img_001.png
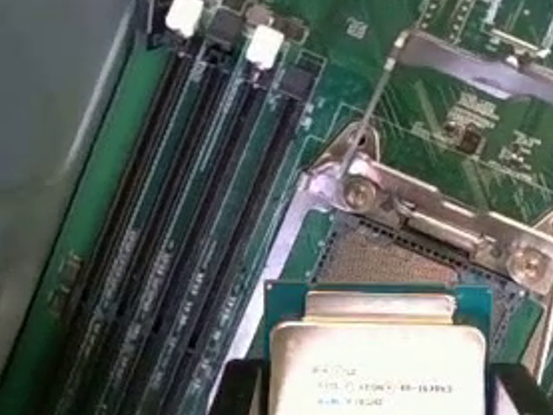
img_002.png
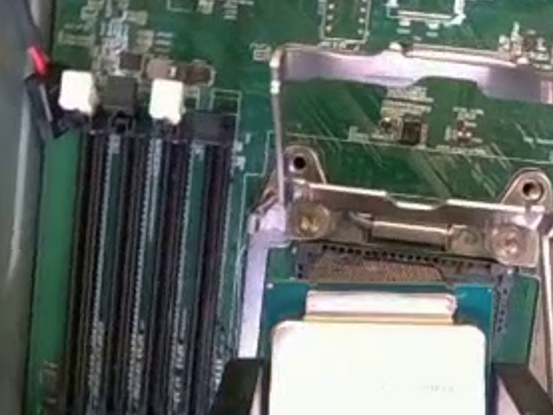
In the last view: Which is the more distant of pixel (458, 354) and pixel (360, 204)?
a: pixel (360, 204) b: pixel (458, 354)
a: pixel (360, 204)
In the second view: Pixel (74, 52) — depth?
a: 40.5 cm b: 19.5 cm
b: 19.5 cm
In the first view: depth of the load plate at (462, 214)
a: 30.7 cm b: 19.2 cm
b: 19.2 cm
